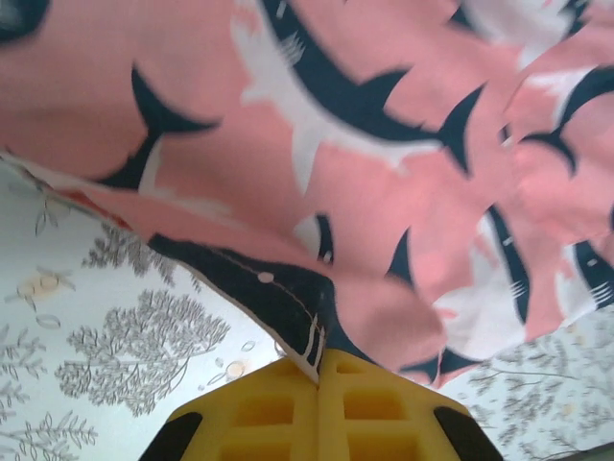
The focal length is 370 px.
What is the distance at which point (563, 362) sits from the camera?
11.23 inches

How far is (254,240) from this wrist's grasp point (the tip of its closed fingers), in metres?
0.105

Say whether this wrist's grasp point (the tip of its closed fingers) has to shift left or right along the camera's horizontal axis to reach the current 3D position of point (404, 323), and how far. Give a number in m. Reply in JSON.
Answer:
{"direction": "right", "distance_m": 0.052}

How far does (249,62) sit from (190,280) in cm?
11.5

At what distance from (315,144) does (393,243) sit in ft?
0.238

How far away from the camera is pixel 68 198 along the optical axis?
0.542ft

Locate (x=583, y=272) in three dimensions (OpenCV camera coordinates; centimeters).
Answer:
(18.6, 2.8, 25.2)

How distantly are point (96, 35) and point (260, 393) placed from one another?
176 millimetres

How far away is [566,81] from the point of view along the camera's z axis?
255mm

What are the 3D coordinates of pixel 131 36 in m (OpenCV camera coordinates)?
(-0.083, -0.090, 0.172)

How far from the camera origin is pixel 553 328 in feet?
0.789

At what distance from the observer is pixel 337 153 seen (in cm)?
20.7

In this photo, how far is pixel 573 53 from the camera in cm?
25.5

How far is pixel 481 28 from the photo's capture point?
23.5cm

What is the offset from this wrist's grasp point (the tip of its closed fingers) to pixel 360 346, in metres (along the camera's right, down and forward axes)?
(0.026, 0.029, 0.111)

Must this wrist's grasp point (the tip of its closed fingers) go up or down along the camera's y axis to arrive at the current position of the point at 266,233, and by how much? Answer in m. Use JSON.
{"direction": "up", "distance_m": 0.033}

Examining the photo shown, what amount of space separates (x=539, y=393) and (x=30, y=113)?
35.8cm

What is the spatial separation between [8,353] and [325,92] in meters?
0.194

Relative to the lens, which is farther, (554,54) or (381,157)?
(554,54)

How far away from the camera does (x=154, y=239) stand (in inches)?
6.60

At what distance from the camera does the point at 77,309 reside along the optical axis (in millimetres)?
167

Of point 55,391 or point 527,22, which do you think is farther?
point 527,22

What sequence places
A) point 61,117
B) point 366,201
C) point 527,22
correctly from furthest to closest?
point 527,22 > point 366,201 > point 61,117

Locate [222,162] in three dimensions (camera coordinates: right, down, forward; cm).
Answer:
(-4.4, -3.4, 18.6)

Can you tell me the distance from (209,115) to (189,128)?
0.012 metres

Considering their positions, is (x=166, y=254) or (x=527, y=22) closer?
(x=166, y=254)

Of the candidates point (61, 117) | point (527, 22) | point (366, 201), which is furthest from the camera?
point (527, 22)
